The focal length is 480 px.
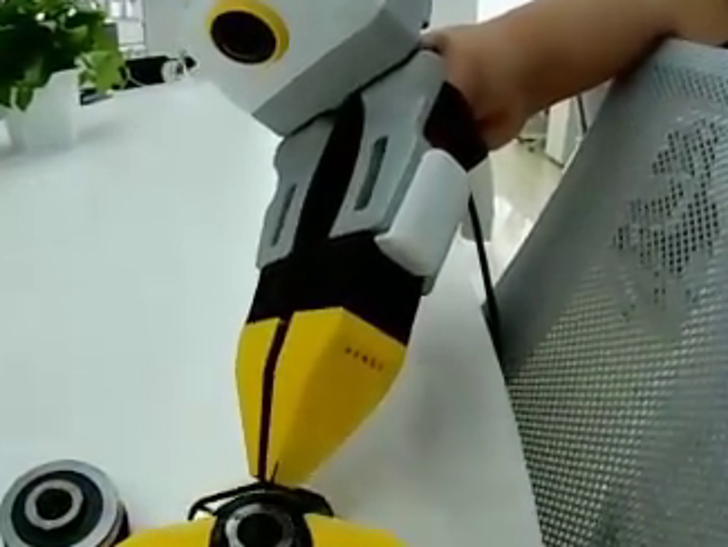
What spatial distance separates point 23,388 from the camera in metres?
0.172

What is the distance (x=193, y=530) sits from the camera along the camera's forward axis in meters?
0.096

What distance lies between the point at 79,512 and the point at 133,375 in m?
0.092

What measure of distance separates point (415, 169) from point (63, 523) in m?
0.142

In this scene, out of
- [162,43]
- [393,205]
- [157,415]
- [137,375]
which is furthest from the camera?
[162,43]

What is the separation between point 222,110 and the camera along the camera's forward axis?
88.6 centimetres

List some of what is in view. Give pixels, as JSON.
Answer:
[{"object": "black rubber ring", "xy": [19, 521]}]

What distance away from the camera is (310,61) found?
14.6 centimetres

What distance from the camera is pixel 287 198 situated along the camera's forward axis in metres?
0.170

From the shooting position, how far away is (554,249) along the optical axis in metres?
0.246

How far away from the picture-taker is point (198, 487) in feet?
0.477

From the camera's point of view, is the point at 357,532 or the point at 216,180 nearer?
the point at 357,532

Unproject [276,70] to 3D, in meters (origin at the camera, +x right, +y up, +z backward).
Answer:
(-0.028, 0.070, -0.151)

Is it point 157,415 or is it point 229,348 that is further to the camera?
point 229,348

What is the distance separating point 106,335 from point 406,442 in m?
0.159

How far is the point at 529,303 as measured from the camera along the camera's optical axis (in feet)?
0.818

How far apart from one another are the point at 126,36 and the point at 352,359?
470.6cm

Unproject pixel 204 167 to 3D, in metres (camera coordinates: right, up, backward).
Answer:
(-0.174, 0.121, -0.499)
